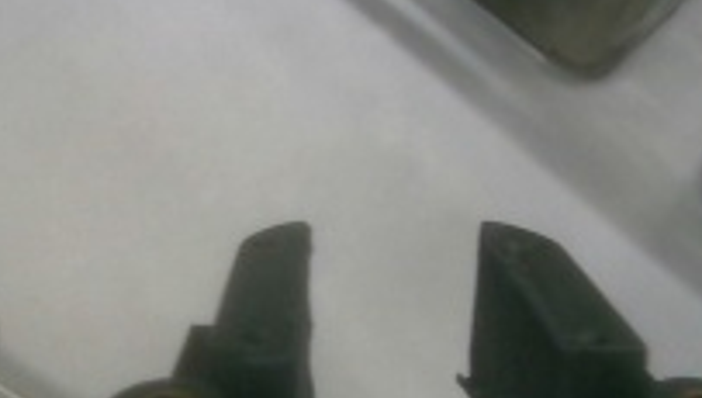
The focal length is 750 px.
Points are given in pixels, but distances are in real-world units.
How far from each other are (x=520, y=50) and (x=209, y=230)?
9.2 centimetres

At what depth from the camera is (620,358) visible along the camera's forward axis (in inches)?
2.75

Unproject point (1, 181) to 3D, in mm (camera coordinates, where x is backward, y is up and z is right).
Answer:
(-187, 4, -88)

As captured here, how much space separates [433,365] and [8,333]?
0.10 metres

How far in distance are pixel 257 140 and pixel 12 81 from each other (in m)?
0.07

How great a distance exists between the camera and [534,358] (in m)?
0.08

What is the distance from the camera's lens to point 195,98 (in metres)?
0.20

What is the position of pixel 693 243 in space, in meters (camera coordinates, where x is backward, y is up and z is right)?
(-0.178, -0.011, 0.080)

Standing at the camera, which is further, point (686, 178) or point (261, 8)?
point (261, 8)

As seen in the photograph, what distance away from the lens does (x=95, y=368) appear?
0.17 meters

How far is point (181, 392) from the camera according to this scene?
70 millimetres

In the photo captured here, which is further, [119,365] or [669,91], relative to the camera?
[669,91]

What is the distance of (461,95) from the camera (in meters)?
0.19

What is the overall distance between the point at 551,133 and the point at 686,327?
5.5 cm

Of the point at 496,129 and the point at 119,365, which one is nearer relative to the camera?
the point at 119,365

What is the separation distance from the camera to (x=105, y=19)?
0.672ft

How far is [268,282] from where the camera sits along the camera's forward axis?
84 mm

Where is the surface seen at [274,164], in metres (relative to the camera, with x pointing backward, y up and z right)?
(-0.187, 0.008, -0.019)

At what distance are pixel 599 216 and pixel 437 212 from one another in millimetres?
39

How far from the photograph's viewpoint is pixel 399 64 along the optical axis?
19.7 cm

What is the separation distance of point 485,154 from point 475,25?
0.121 feet
